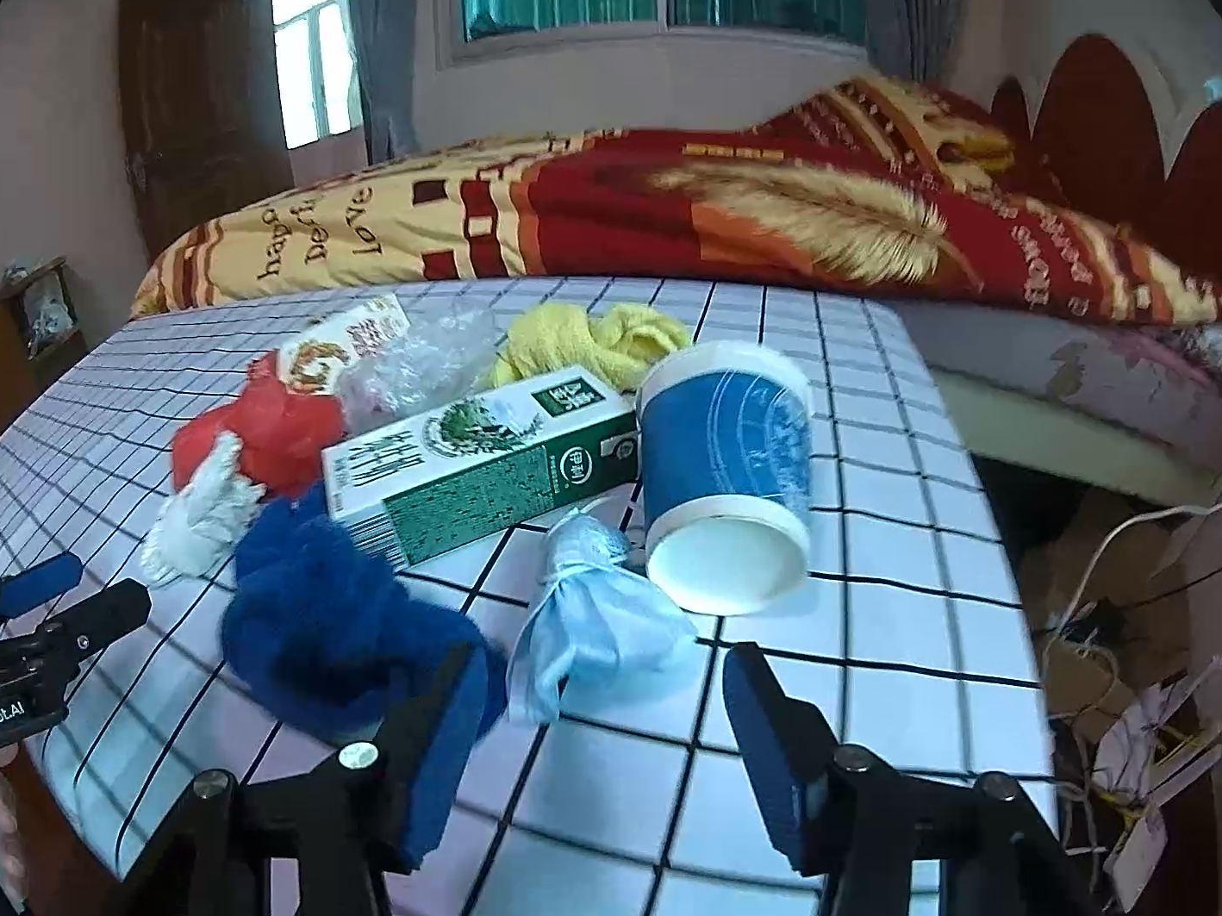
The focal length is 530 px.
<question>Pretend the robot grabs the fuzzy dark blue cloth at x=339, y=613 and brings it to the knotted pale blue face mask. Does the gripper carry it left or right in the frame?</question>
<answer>Right.</answer>
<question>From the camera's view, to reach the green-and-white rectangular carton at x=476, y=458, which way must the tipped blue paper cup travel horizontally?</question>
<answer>Left.</answer>
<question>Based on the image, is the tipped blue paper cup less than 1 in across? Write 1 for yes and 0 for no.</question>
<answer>0</answer>
